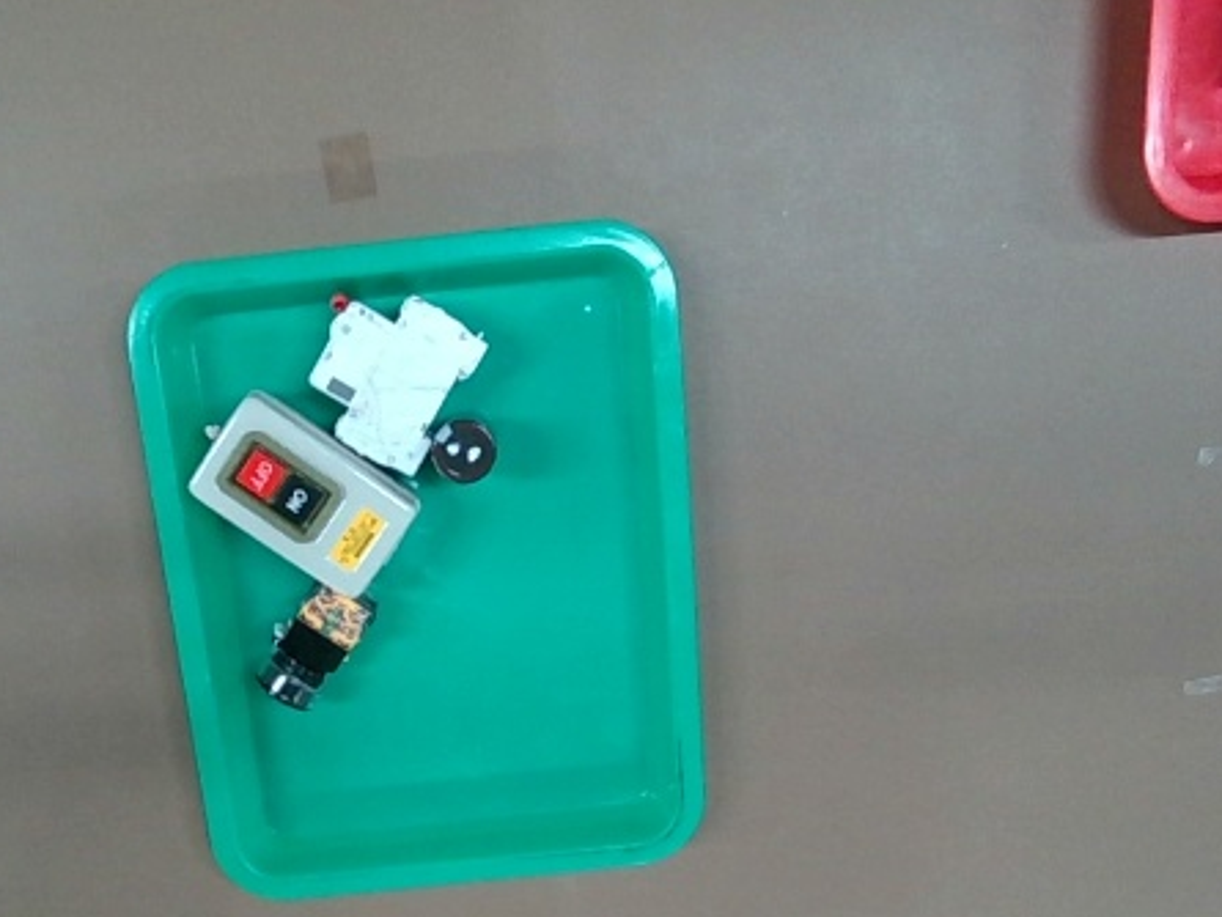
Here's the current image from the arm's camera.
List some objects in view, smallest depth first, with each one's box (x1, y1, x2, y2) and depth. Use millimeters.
black electrical component: [428, 417, 497, 483], 498 mm
white circuit breaker: [308, 297, 486, 475], 505 mm
black electrical component: [258, 585, 376, 711], 539 mm
green plastic tray: [129, 222, 703, 898], 579 mm

